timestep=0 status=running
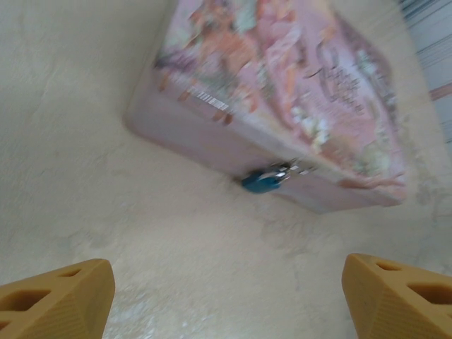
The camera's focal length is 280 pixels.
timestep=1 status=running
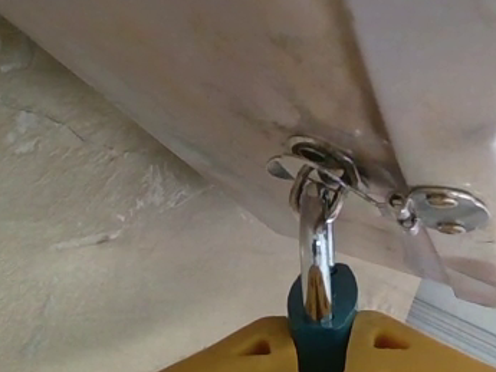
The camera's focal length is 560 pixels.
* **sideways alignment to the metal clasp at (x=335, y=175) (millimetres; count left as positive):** -2
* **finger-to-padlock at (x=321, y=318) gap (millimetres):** 13
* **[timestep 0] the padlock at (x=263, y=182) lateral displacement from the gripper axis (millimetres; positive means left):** -31
